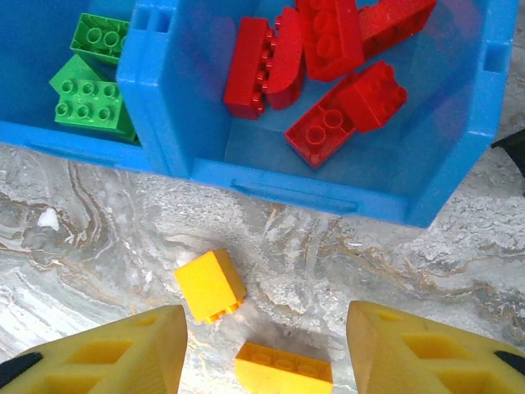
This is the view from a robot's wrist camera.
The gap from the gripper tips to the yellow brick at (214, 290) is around 0.13 metres.
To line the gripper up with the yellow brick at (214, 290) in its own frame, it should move 0.03 metres left and 0.07 metres down.
